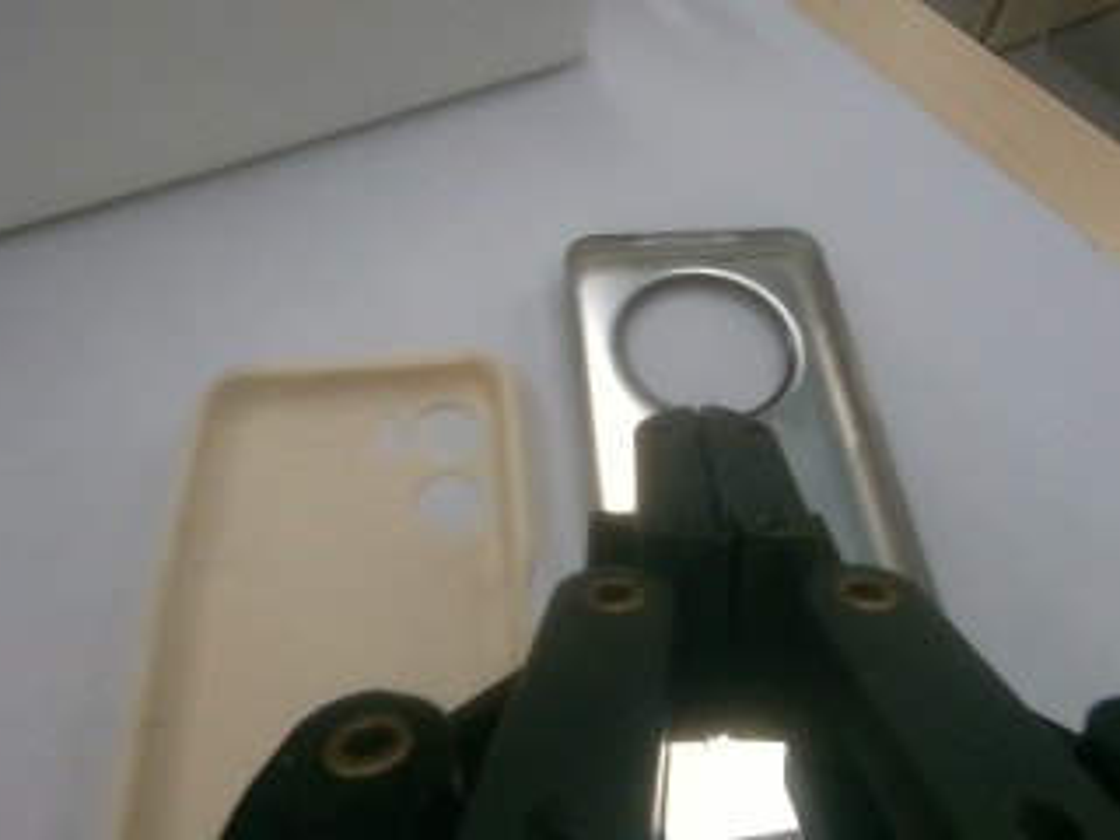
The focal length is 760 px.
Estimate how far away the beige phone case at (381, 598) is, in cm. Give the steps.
True size ≈ 8.4 cm
Edge pixels: (159, 598), (526, 598)
Size in the image = 526 - 159 = 367 px
Depth = focal length × true size / size in the image = 760 × 8.4 / 367 = 17.4 cm
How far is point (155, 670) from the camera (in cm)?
16.6
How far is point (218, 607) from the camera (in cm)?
17.4
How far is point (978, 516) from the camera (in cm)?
20.7
